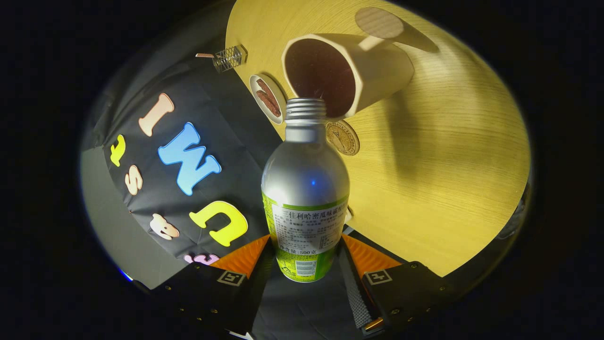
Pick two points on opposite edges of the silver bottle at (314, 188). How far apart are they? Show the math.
Real size ≈ 5.8 cm
Edge pixels: (262, 196), (350, 183)
Size in the image = √((350 − 262)² + (196 − 183)²) = 89 px
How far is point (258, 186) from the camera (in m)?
0.78
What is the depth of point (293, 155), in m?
0.09
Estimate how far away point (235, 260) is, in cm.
9.0
